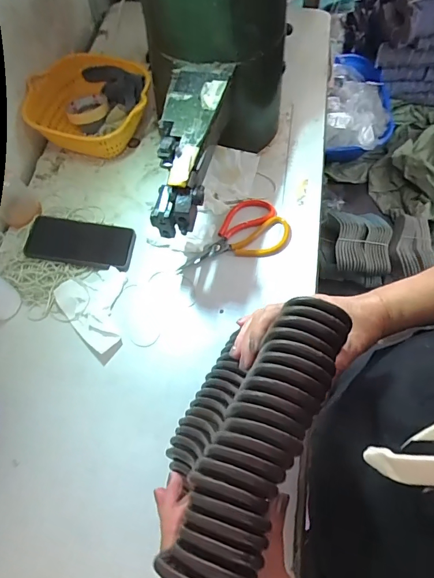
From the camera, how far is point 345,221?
138.5 cm

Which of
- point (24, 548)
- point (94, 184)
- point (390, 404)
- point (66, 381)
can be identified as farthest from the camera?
point (94, 184)

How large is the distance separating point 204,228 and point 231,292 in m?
0.119

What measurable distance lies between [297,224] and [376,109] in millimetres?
1121

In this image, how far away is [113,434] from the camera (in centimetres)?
52.8

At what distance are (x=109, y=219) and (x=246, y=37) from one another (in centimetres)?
34.9

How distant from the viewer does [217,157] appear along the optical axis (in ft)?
2.209

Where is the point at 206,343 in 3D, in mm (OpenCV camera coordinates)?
(-16, 79, 577)

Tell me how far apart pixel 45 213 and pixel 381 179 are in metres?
1.343

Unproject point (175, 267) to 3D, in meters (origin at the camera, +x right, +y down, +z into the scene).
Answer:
(-0.067, -0.034, 0.632)

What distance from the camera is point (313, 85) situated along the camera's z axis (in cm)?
79.6

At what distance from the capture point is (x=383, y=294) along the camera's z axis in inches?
15.21

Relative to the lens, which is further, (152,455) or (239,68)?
(239,68)

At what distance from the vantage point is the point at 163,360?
0.568 meters

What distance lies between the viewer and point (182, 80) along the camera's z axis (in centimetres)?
55.8

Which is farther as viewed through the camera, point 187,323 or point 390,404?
point 187,323

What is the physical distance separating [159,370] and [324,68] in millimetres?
712

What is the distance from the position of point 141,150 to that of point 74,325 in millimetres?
363

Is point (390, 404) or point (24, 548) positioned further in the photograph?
point (24, 548)

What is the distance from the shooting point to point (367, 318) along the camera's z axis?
1.188 ft

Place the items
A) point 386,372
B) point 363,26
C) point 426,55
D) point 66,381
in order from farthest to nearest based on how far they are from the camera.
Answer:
point 363,26 > point 426,55 > point 66,381 > point 386,372

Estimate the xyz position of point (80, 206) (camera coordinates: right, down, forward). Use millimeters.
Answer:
(-239, -144, 696)

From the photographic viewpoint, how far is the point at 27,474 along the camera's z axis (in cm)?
50.6
